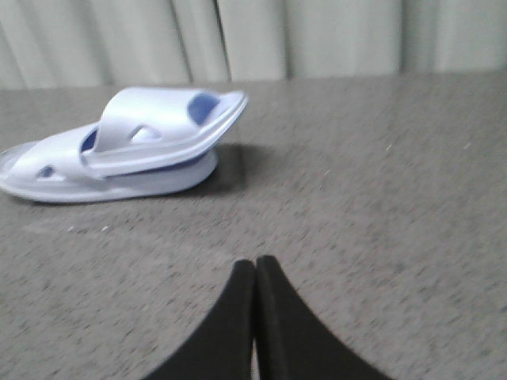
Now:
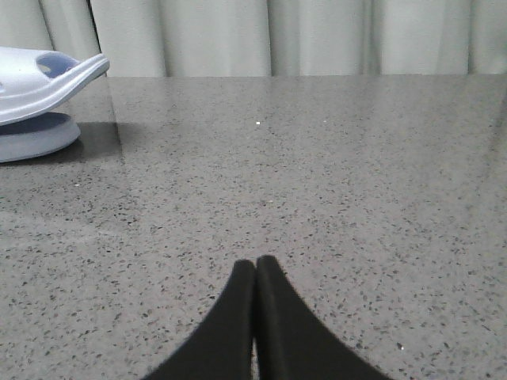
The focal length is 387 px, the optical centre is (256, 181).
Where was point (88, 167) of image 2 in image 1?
[225, 203]
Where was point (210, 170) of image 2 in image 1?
[341, 214]
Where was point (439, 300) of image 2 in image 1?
out of view
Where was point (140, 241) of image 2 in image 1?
hidden
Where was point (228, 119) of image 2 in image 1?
[355, 141]
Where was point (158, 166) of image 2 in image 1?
[289, 206]
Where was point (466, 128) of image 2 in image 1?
out of view
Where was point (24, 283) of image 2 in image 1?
hidden
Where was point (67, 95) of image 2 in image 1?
[211, 145]
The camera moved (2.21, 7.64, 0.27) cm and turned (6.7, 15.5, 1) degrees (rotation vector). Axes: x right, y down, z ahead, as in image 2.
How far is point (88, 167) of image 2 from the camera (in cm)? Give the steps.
In image 1: (225, 203)
Lens distortion: small
With the camera's turn undone = (225, 203) rotated by (-6.7, -15.5, -1) degrees = (114, 254)
Shift in y = 254 - 167 = 87 px
Pixels from centre = 254 - 181 = 73 px
Depth = (focal length * move down - pixels from centre * move ahead) / shift = (387 * 7.64 - 73 * 0.27) / 87 = (2956.68 - 19.71) / 87 = 2936.97 / 87 = 33.8 cm
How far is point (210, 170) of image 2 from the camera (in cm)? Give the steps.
In image 1: (341, 214)
Lens distortion: small
With the camera's turn undone = (341, 214) rotated by (-6.7, -15.5, -1) degrees = (236, 259)
Shift in y = 259 - 170 = 89 px
Pixels from centre = 259 - 181 = 78 px
Depth = (focal length * move down - pixels from centre * move ahead) / shift = (387 * 7.64 - 78 * 0.27) / 89 = (2956.68 - 21.06) / 89 = 2935.62 / 89 = 33.0 cm
